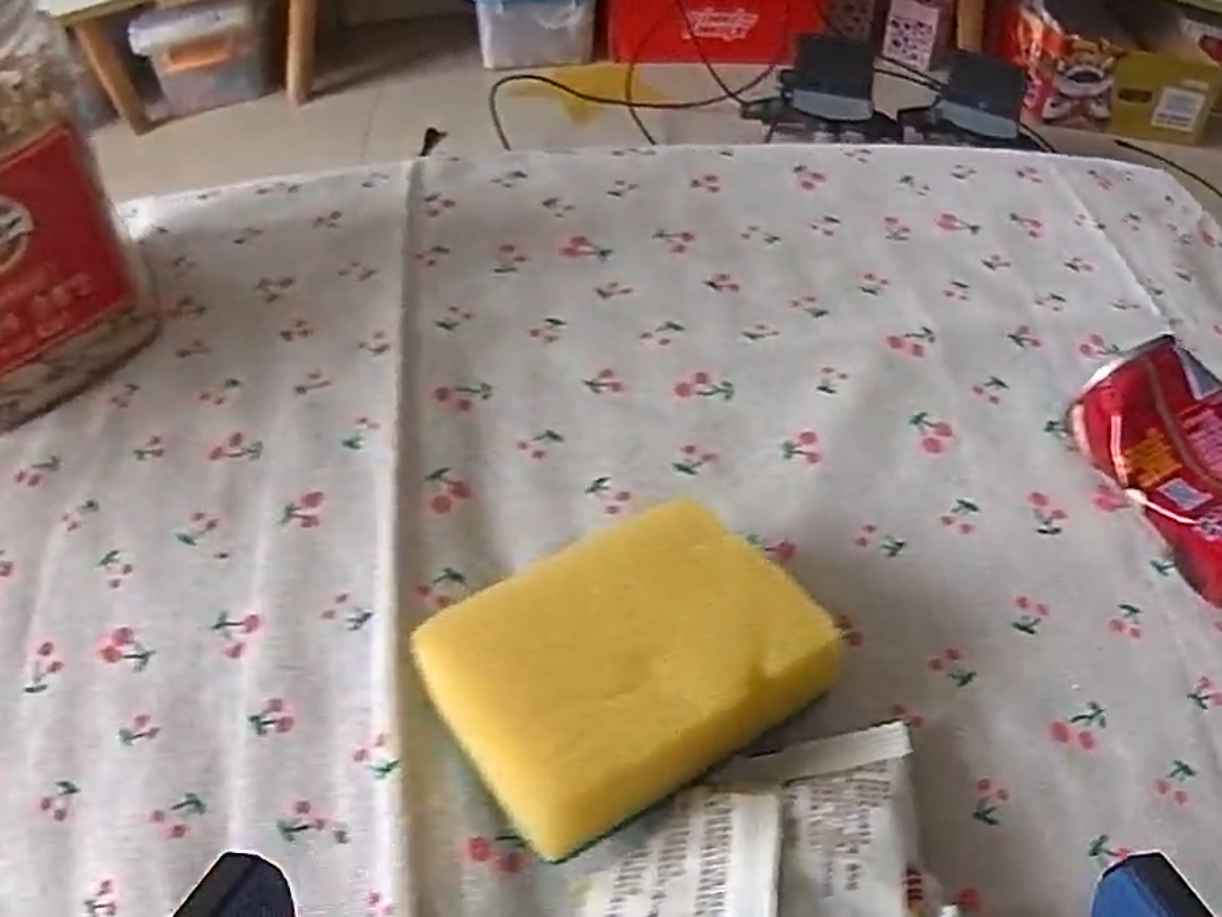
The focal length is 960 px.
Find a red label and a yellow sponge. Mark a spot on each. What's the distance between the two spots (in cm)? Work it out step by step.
Red label: at (5, 265), depth ≈ 23.9 cm
Yellow sponge: at (628, 658), depth ≈ 21.4 cm
Offset across the image ≈ 24.3 cm
Depth offset = 23.9 − 21.4 = 2.5 cm
Total distance = √(offset across the image² + depth offset²) = √(24.3² + 2.5²) = 24.4 cm
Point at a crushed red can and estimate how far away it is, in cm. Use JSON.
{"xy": [1182, 448], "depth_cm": 27.5}
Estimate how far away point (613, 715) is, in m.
0.204
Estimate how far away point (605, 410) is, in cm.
30.2
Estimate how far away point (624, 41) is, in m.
1.064
